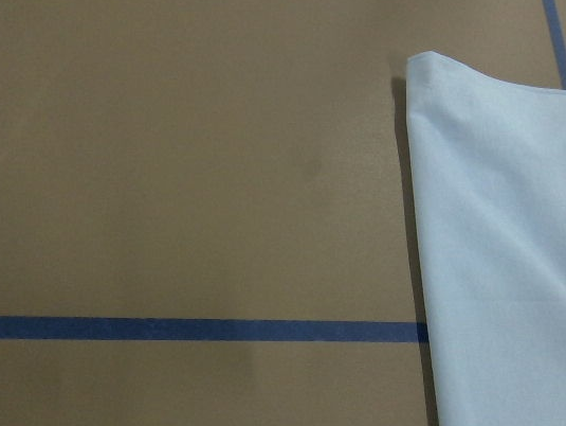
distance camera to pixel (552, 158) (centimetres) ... 30
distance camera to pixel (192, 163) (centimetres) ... 25
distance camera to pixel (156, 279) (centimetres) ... 23
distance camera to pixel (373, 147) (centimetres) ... 28
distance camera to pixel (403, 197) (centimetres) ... 27
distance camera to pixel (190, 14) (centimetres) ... 28
